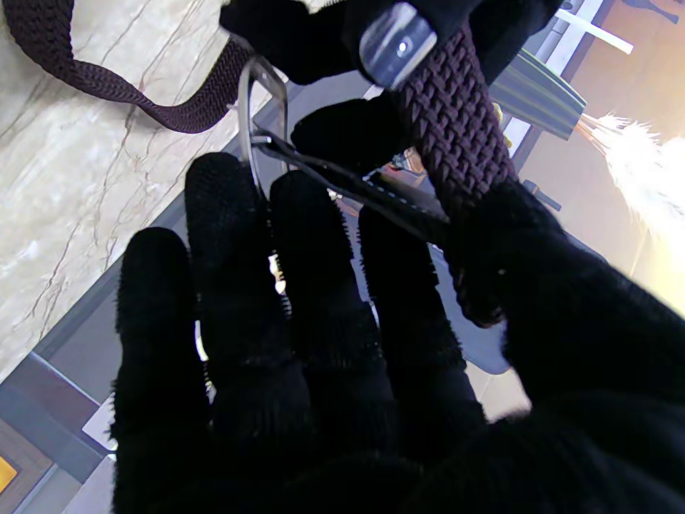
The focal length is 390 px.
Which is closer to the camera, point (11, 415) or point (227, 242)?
point (227, 242)

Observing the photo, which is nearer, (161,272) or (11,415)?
(161,272)

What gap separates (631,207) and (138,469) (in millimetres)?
591

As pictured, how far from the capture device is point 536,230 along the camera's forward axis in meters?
0.081

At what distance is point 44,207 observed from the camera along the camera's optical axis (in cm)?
26.2

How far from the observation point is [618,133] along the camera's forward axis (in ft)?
1.736

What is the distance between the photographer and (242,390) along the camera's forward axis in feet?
0.281

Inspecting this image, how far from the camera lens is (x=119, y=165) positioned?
0.305 m

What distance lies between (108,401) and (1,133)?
250mm

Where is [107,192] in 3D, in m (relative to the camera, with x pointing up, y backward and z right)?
(0.051, -0.313, -0.187)

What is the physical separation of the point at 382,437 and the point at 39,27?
0.214 metres

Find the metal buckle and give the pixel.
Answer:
[255, 108]

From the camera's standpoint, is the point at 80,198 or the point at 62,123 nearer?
the point at 62,123

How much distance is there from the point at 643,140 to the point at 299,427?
65.1cm

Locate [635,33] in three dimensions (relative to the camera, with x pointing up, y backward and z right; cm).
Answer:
(35.6, -60.3, 46.7)

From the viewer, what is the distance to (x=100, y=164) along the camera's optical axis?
28.3 cm

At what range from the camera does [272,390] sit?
86 mm

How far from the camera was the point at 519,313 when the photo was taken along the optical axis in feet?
0.246
